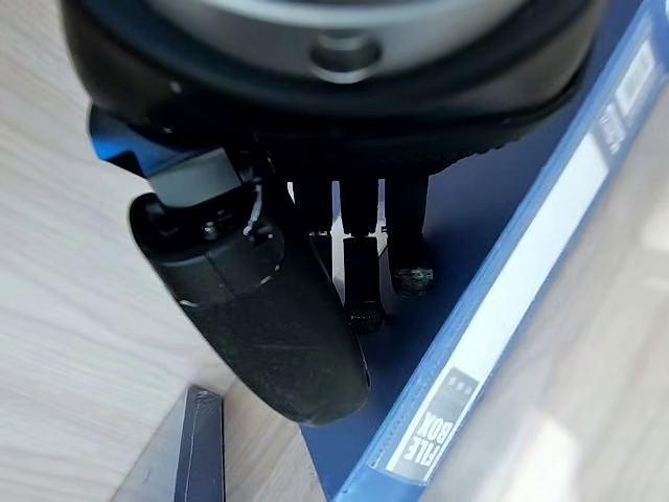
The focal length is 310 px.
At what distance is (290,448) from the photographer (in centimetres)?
20.7

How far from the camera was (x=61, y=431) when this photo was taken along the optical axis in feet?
1.067

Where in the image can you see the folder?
(491,220)

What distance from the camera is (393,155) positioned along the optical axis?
6.5 centimetres

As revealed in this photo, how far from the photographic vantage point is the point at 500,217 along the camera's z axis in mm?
114

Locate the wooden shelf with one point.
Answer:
[63, 208]

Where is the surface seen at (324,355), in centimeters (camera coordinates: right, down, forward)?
(-0.2, 2.3, 7.6)

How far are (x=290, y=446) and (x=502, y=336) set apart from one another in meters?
0.158

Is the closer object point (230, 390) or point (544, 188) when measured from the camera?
point (544, 188)

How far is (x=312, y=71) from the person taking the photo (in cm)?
4.7

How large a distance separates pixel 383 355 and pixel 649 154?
0.124m

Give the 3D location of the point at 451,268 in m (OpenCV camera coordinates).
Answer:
(0.044, 0.003, 0.118)

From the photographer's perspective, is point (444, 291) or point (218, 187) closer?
point (218, 187)

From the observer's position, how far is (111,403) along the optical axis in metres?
0.339

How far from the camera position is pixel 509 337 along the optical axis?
0.411 ft

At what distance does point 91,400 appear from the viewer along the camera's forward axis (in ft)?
1.082

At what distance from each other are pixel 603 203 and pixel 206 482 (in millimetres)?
310

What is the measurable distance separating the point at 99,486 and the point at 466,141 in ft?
1.645

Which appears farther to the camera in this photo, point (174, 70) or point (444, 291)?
point (444, 291)
